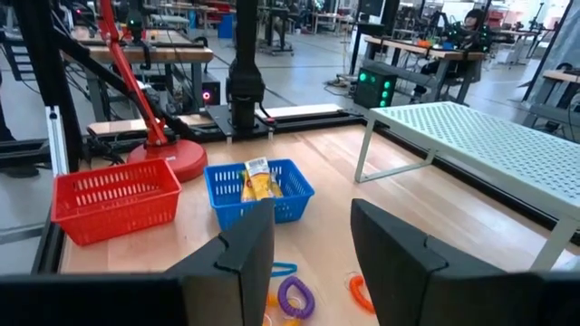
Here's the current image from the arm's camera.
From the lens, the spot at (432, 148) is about 42.4 cm away.
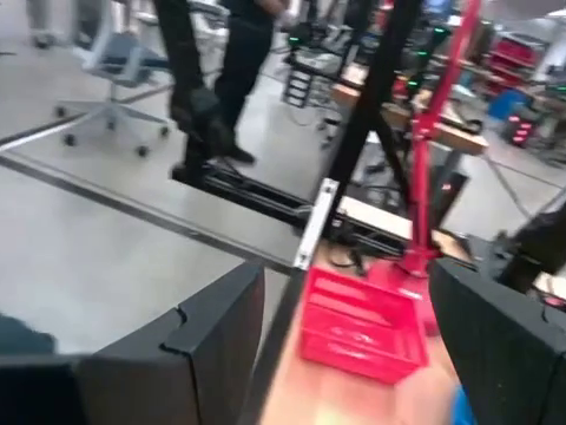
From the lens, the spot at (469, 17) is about 52.7 cm away.
